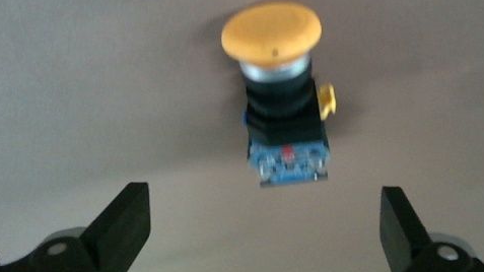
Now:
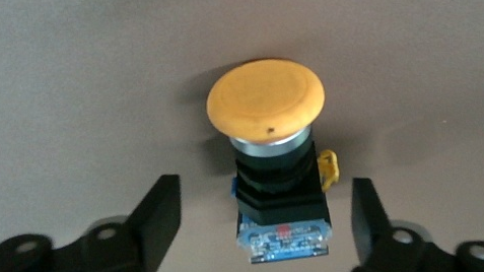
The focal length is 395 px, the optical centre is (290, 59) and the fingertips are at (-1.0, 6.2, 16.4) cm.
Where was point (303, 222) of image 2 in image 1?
[305, 144]
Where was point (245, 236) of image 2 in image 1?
[254, 160]
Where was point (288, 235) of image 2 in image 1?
[292, 158]
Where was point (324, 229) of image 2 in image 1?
[323, 154]
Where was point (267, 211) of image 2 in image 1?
[273, 133]
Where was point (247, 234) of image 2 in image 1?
[256, 158]
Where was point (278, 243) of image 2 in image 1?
[283, 166]
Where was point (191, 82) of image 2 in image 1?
[206, 24]
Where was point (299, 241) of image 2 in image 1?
[302, 164]
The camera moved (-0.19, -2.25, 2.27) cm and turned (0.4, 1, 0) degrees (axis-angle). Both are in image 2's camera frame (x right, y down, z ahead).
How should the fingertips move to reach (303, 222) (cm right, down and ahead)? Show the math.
Same point in image 1: (305, 144)
Lens distortion: small
Corrected for the turn = (305, 144) rotated by (-0.4, -1, 0) degrees = (298, 147)
Disparity in y = 147 − 222 = -75 px
Pixels from centre = 147 − 59 = 88 px
Depth = (focal length × move down − pixels from centre × move ahead) ÷ disparity = (395 × (-2.25) − 88 × 2.27) ÷ (-75) = (-888.75 − 199.76) ÷ (-75) = -1088.51 ÷ (-75) = 14.5 cm
Right of the camera = (x − centre x) × depth ÷ focal length = (303 − 290) × 14.5 ÷ 395 = 0.5 cm
Down from the camera = (y − centre y) × depth ÷ focal length = (222 − 59) × 14.5 ÷ 395 = 6.0 cm
Offset = (right, down, depth) − fingertips = (0.5, 6.0, 14.5) − (-1.0, 6.2, 16.4) = (1.5, -0.2, -1.9) cm
Between the fingers? yes
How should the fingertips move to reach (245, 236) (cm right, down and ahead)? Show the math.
Same point in image 1: (254, 160)
Lens distortion: small
Corrected for the turn = (254, 160) rotated by (-0.4, -1, 0) degrees = (247, 163)
Disparity in y = 163 − 236 = -73 px
Pixels from centre = 163 − 59 = 104 px
Depth = (focal length × move down − pixels from centre × move ahead) ÷ disparity = (395 × (-2.25) − 104 × 2.27) ÷ (-73) = (-888.75 − 236.08) ÷ (-73) = -1124.83 ÷ (-73) = 15.4 cm
Right of the camera = (x − centre x) × depth ÷ focal length = (245 − 290) × 15.4 ÷ 395 = -1.8 cm
Down from the camera = (y − centre y) × depth ÷ focal length = (236 − 59) × 15.4 ÷ 395 = 6.9 cm
Offset = (right, down, depth) − fingertips = (-1.8, 6.9, 15.4) − (-1.0, 6.2, 16.4) = (-0.8, 0.7, -1.0) cm
Between the fingers? yes
